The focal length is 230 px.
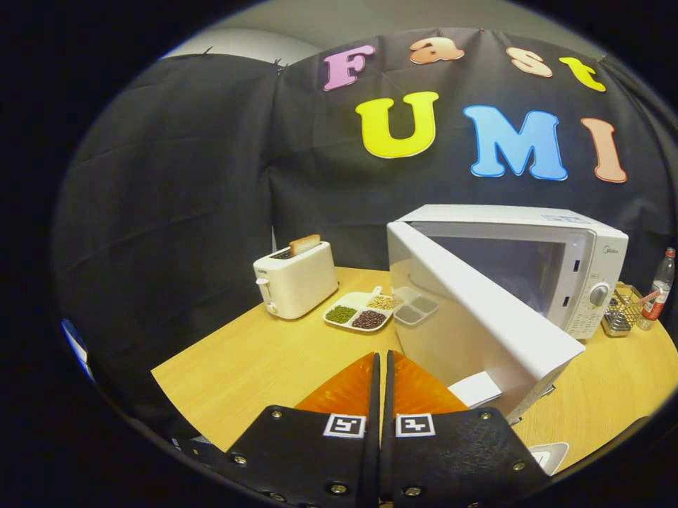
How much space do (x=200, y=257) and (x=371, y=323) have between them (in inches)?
26.75

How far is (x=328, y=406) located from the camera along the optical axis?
8.1 centimetres

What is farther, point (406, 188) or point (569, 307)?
point (406, 188)

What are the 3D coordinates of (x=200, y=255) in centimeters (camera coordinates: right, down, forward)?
(-53.0, -0.2, 76.0)

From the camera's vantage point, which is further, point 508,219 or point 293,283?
point 293,283

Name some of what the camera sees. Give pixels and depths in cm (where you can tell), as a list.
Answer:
- bottle [659, 286]
- white toaster [294, 279]: 53.0 cm
- white divided plate [357, 310]: 53.6 cm
- white card [474, 388]: 8.4 cm
- wire rack [619, 310]
- wooden table [248, 360]: 39.8 cm

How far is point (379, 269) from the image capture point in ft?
2.813

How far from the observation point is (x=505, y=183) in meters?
0.562

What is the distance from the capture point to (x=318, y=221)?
930 millimetres

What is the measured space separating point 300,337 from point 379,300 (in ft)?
0.731

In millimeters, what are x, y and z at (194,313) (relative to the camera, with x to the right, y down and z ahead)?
(-574, 245, 739)

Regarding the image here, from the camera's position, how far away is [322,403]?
8.3 cm

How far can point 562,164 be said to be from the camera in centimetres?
42.0

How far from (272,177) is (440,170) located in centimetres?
69.3

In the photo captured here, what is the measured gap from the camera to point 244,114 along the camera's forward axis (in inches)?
30.17

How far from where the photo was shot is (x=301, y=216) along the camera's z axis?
3.156 feet

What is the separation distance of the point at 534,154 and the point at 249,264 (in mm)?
1160
